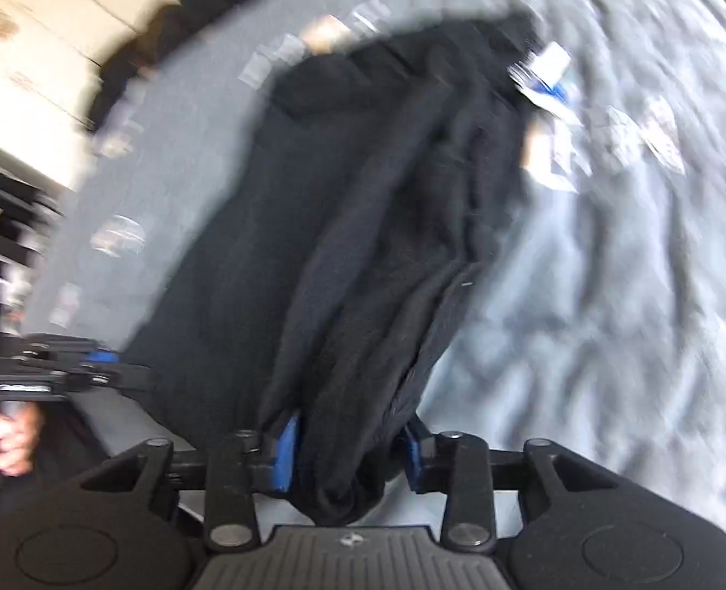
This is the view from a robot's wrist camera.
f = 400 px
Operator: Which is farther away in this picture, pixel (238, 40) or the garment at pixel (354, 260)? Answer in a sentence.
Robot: Of pixel (238, 40) and the garment at pixel (354, 260), the camera is farther from pixel (238, 40).
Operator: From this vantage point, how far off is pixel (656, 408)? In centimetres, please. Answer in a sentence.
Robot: The estimated depth of pixel (656, 408) from the camera is 14.5 centimetres.
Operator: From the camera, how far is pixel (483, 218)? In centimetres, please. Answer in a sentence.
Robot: The depth of pixel (483, 218) is 19.4 centimetres.
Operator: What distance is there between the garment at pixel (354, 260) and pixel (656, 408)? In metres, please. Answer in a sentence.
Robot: As the crow flies, the garment at pixel (354, 260) to pixel (656, 408) is 0.154 metres.
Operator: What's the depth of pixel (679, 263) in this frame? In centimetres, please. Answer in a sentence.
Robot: In this image, the depth of pixel (679, 263) is roughly 16.6 centimetres.
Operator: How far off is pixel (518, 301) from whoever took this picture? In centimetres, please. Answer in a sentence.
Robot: The camera is separated from pixel (518, 301) by 21.3 centimetres.
